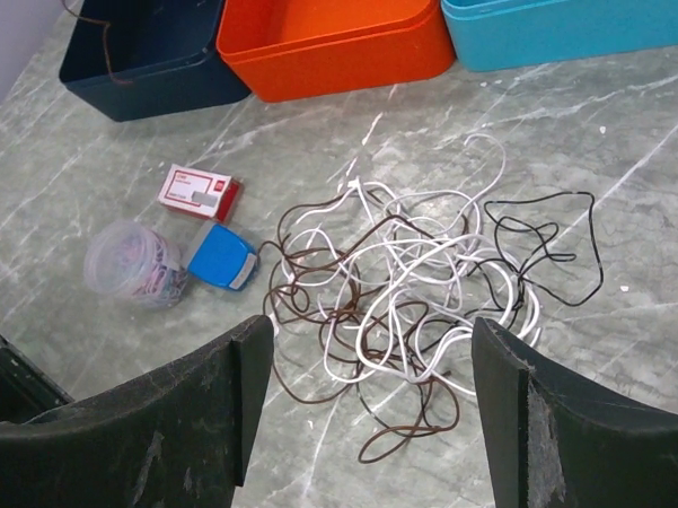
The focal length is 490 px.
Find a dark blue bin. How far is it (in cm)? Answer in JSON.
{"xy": [170, 67], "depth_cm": 40.8}
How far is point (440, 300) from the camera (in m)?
0.32
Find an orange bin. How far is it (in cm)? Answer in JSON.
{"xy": [306, 47], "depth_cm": 36.2}
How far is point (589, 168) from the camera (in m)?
0.31
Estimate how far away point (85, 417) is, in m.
0.07
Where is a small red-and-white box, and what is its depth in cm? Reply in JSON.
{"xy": [200, 192], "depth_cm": 40.4}
